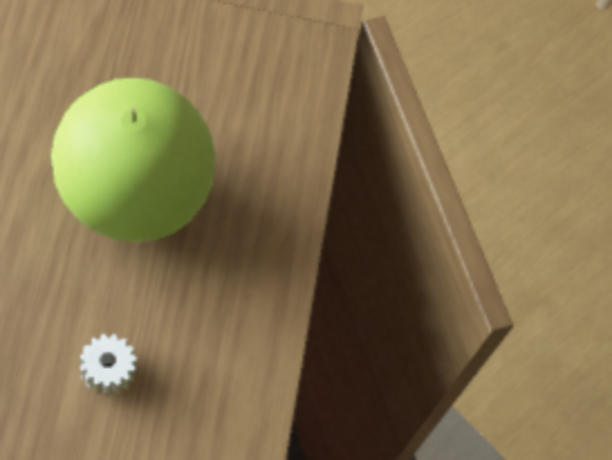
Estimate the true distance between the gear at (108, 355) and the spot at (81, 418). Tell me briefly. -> Around 34 millimetres.
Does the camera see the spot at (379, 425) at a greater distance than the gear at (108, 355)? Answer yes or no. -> yes
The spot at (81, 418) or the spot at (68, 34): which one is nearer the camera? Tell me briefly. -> I'd say the spot at (81, 418).
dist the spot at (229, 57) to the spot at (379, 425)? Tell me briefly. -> The distance is about 326 millimetres.
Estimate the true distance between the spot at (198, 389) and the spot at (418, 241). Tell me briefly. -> Around 182 millimetres, point to point.
